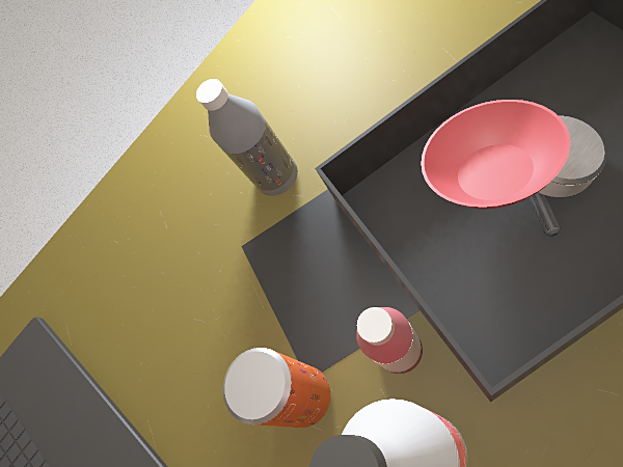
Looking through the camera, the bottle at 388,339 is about thirty-eight centimetres away.
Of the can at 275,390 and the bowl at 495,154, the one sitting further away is the bowl.
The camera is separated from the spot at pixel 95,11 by two hundred twelve centimetres.
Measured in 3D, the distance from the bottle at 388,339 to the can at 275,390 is eleven centimetres.
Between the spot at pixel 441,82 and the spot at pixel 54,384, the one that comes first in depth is the spot at pixel 441,82.
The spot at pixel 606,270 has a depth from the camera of forty-five centimetres.
